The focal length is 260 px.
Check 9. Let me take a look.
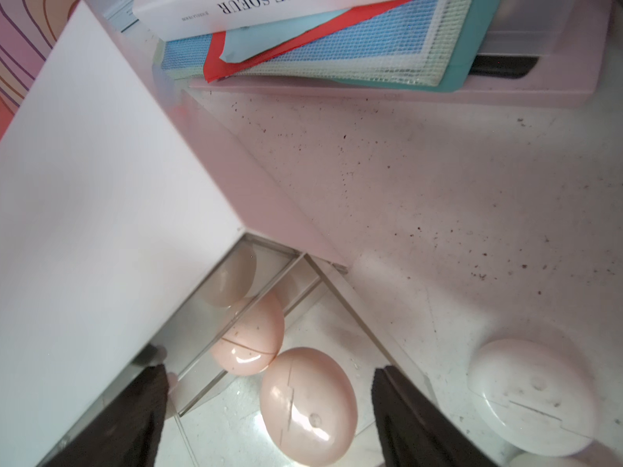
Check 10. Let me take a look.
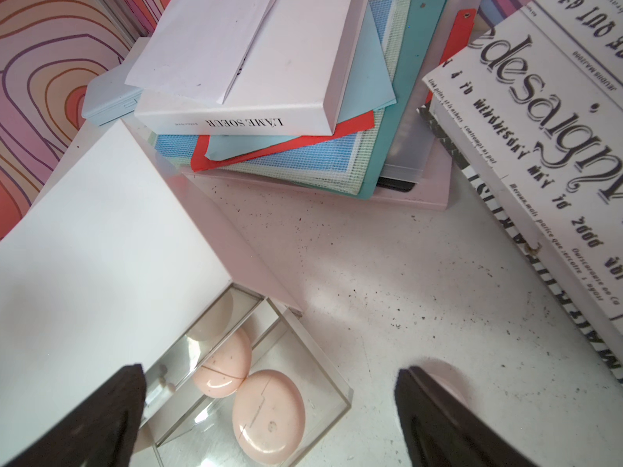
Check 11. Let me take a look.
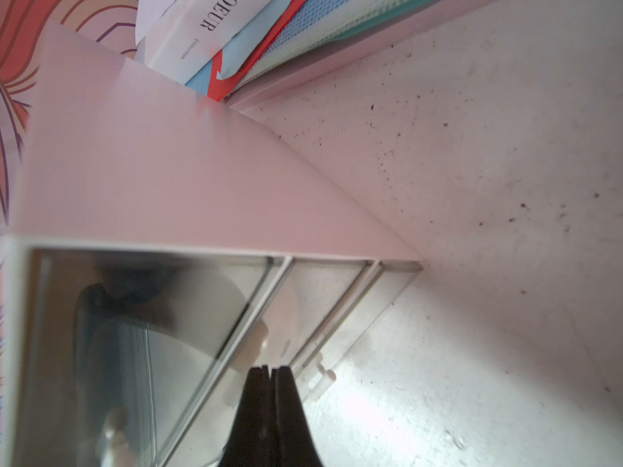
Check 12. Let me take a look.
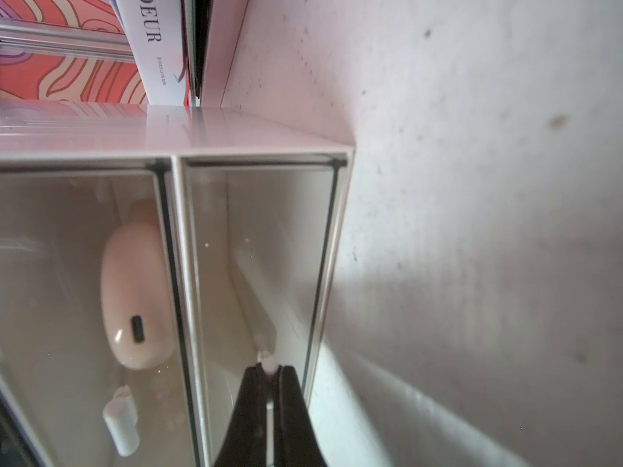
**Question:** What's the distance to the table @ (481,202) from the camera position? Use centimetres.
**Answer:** The depth is 5.1 centimeters.

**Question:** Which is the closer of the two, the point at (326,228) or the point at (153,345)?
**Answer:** The point at (153,345).

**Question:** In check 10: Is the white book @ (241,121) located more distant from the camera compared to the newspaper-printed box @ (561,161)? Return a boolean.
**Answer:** True

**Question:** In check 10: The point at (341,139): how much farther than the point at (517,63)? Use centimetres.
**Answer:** 6.3 centimeters more distance.

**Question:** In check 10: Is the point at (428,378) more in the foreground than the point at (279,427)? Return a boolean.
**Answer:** True

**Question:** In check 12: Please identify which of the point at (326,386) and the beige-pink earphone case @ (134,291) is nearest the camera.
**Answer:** The beige-pink earphone case @ (134,291) is closest.

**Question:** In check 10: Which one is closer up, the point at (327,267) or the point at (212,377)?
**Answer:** The point at (212,377) is in front.

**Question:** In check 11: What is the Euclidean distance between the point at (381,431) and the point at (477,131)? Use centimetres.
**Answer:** Just about 14.9 centimeters.

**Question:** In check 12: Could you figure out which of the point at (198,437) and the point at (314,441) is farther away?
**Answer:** I think the point at (198,437).

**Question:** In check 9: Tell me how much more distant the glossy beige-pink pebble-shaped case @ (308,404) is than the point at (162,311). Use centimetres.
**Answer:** Approximately 4.5 centimeters.

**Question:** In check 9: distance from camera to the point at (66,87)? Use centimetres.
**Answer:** That's 12.5 centimeters.

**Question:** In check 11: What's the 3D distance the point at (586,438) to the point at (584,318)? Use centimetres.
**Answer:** Best guess: 3.8 centimeters.

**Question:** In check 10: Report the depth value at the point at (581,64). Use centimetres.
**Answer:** It's 19.5 centimeters away.

